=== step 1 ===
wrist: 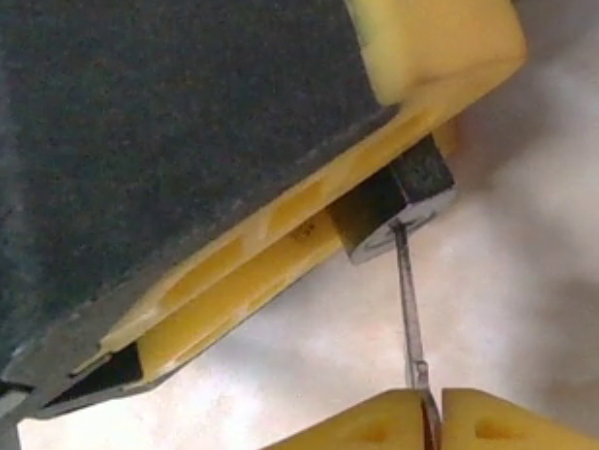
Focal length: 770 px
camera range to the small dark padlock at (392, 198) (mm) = 105
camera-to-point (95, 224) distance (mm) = 66
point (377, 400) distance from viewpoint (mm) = 89
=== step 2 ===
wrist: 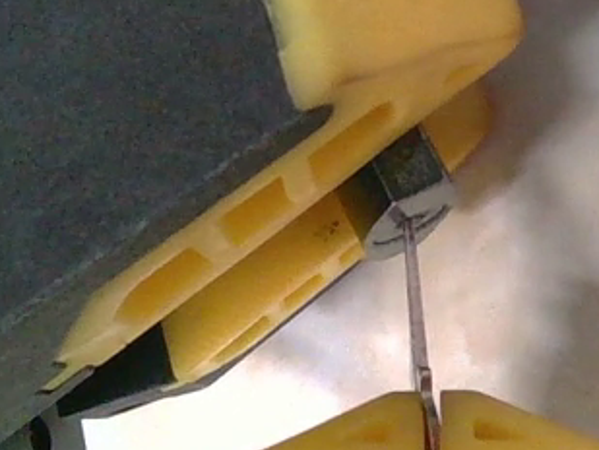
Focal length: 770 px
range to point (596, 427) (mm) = 95
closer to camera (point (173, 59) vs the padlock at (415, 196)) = point (173, 59)
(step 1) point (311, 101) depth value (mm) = 74
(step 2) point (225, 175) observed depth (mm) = 67
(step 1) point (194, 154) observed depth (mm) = 70
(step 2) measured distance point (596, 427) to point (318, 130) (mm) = 55
